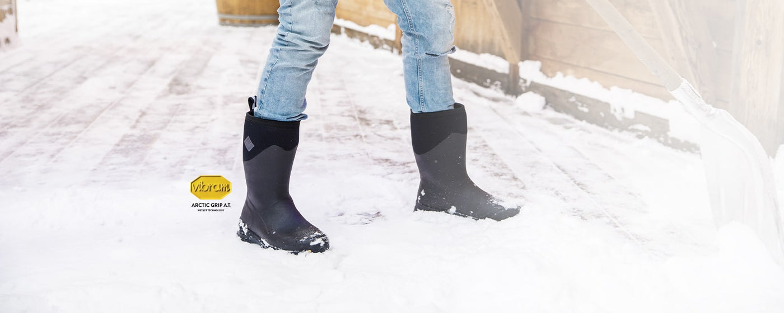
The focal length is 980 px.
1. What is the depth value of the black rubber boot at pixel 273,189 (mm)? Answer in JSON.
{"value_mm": 2290}
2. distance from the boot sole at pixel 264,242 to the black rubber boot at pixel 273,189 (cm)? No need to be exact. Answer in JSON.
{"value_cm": 13}
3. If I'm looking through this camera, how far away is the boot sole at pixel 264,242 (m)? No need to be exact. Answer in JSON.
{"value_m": 2.28}
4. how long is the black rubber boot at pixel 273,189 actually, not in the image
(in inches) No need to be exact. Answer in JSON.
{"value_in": 14}
